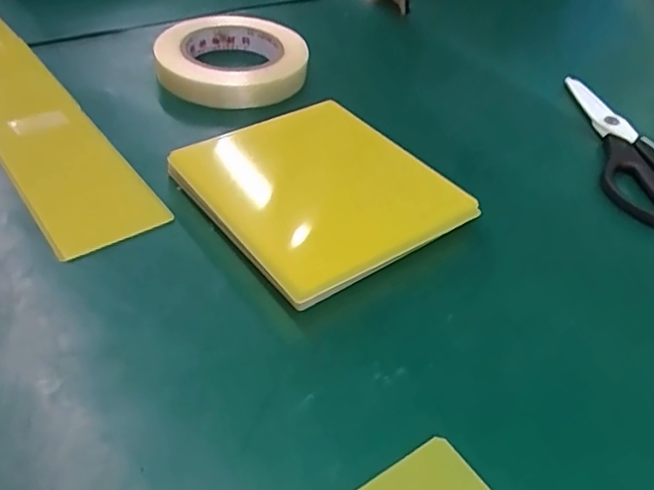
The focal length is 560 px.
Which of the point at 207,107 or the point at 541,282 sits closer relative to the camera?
the point at 541,282

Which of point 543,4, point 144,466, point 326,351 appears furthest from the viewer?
point 543,4

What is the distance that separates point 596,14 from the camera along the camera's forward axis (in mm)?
679

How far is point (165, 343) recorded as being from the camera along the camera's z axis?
264mm

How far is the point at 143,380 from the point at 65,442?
0.041m

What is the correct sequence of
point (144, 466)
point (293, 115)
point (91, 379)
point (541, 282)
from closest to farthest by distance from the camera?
point (144, 466) → point (91, 379) → point (541, 282) → point (293, 115)

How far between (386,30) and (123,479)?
0.459 metres

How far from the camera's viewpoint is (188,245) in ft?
1.027

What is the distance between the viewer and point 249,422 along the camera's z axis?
9.47 inches

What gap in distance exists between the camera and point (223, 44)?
0.467 m

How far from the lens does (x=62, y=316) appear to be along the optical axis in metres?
0.266

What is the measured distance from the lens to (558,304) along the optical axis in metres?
0.331

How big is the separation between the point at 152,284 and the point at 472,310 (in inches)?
6.69

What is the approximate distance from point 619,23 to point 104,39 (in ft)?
1.865

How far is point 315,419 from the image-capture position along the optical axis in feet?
0.800

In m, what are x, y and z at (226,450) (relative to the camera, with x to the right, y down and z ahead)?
(-0.042, 0.086, 0.230)

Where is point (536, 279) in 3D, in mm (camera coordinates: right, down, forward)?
(121, 20, 339)

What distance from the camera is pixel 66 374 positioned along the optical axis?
9.63 inches

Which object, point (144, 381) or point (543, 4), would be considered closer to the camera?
point (144, 381)

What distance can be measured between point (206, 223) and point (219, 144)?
2.75 inches

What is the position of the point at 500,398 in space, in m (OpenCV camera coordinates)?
(0.079, 0.071, 0.267)

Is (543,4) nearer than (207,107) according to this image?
No

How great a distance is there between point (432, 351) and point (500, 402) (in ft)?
0.122
